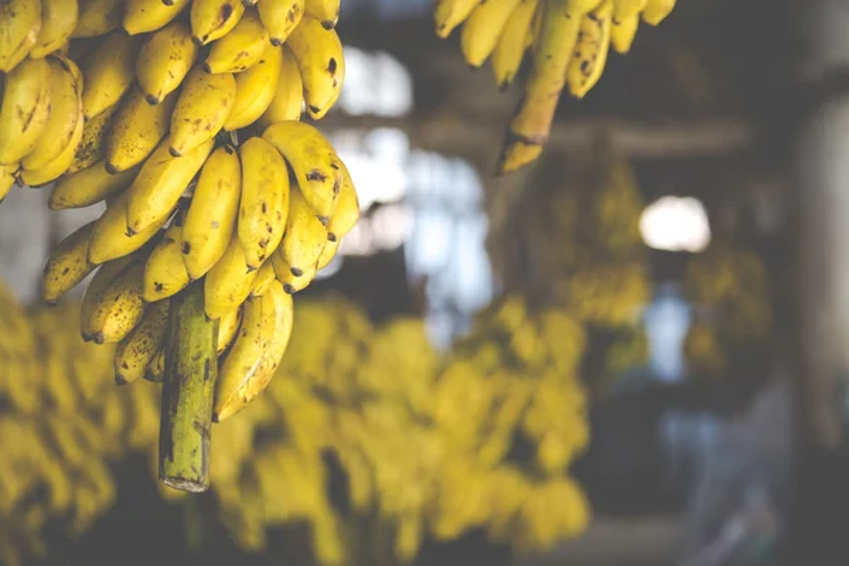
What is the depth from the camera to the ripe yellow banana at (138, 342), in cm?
174.0
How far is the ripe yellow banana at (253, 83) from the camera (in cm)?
170.6
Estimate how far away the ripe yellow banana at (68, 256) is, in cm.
173.5
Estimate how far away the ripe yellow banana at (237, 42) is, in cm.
167.3
